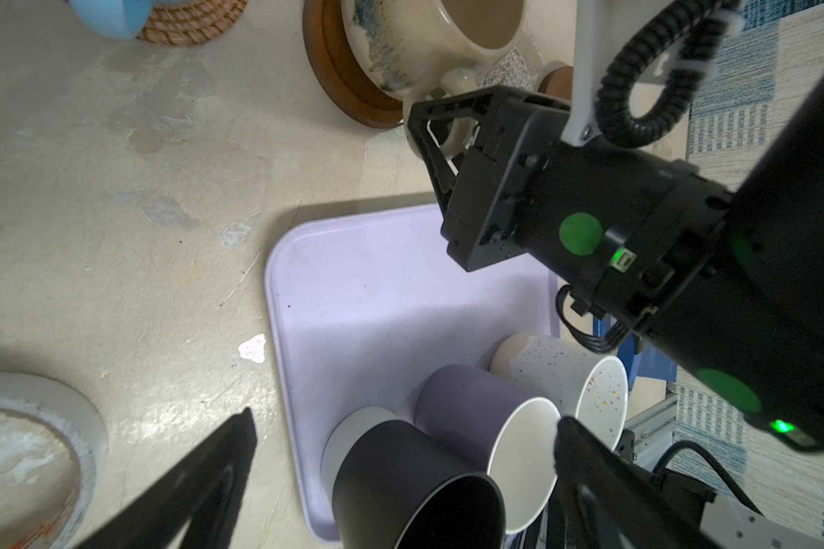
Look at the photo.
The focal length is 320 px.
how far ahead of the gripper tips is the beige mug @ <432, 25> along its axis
0.120 m.

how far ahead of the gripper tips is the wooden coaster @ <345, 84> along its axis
0.181 m.

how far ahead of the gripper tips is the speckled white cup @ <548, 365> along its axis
0.149 m.

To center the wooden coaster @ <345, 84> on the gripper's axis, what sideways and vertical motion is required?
0.041 m left; 0.084 m up.

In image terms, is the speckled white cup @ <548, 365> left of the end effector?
Nope.

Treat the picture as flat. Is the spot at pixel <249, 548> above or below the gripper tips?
Below.

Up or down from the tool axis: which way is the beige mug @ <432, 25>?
Up.

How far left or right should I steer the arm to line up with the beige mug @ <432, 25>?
0.013 m right.

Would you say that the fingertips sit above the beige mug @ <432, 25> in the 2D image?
Nope.

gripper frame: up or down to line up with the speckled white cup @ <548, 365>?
Down.

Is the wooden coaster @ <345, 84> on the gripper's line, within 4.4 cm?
Nope.

